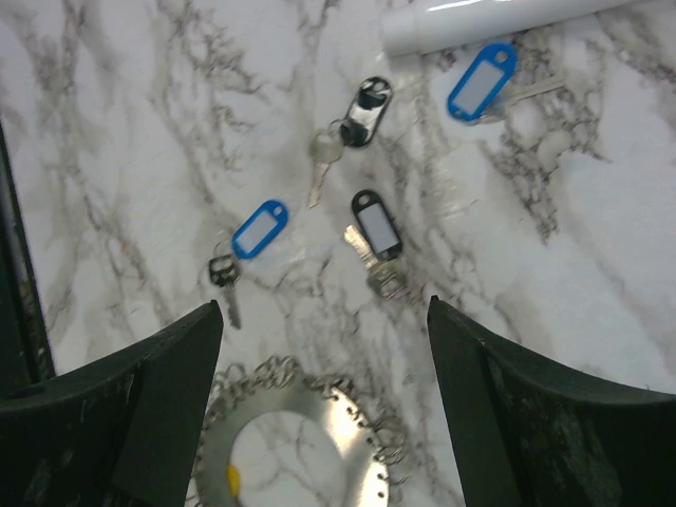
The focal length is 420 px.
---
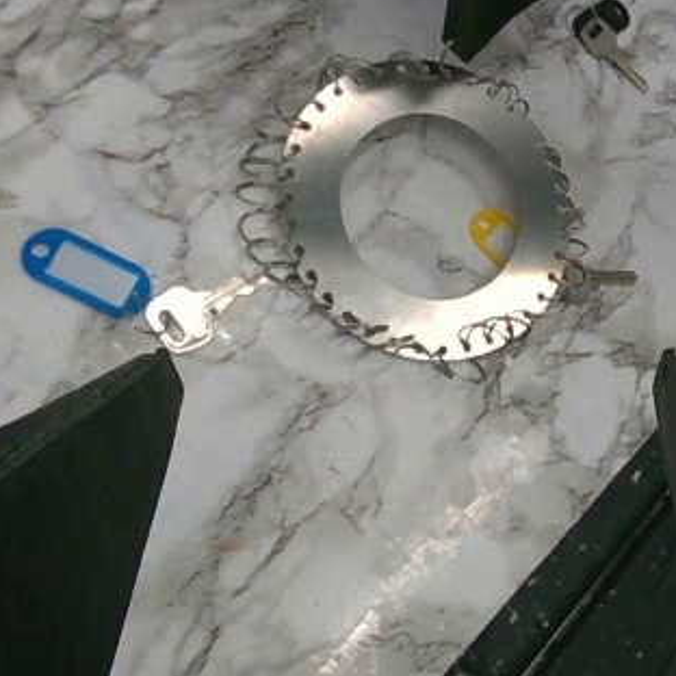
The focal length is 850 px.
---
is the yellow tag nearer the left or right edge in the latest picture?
right
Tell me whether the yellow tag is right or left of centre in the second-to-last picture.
left
